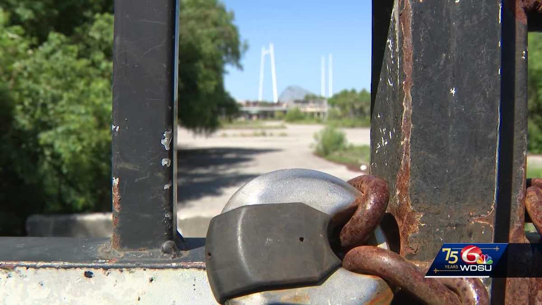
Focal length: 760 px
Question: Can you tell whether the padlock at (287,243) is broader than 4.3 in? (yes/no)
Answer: no

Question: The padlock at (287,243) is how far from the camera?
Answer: 290 mm

